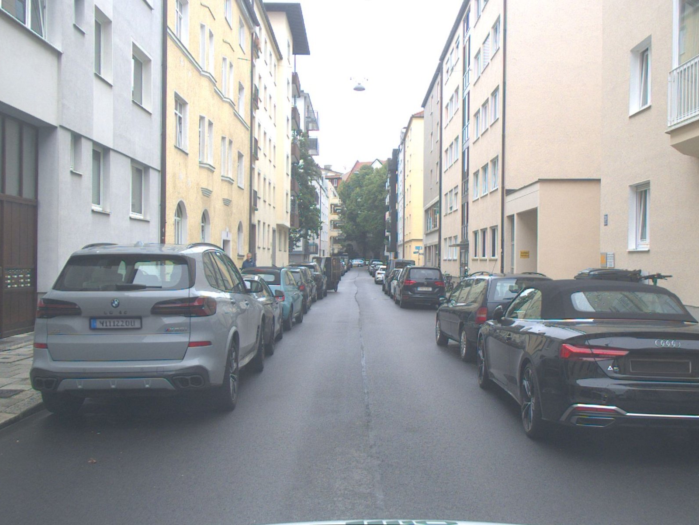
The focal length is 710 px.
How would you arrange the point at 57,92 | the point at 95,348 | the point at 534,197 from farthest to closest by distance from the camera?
the point at 534,197 → the point at 57,92 → the point at 95,348

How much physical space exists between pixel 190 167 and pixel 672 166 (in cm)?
1609

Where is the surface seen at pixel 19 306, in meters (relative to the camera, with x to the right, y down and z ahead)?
(-5.98, 0.76, 12.95)

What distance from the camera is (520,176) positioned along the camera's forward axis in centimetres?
2726

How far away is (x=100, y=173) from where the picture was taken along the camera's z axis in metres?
16.2

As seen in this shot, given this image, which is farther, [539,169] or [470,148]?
[470,148]

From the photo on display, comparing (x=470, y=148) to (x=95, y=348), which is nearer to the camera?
(x=95, y=348)

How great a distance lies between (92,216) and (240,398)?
8733 millimetres

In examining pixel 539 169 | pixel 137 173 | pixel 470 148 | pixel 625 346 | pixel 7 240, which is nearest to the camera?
pixel 625 346

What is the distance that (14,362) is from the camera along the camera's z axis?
10221mm

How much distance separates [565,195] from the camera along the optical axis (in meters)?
22.3

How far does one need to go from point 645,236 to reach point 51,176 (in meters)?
12.2

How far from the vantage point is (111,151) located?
1636cm

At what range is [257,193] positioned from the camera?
39.8 meters

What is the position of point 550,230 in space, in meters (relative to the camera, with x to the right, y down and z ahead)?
(6.40, -0.97, 22.30)

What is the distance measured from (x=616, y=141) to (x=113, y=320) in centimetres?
1286

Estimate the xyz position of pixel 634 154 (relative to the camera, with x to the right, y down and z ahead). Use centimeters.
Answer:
(613, -220, 1499)

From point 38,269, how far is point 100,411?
685 cm

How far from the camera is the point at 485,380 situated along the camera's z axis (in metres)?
9.21

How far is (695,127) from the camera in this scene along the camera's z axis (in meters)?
11.1

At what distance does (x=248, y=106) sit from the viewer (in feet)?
122

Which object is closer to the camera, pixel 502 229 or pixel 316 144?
pixel 502 229

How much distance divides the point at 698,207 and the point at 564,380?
7993 mm
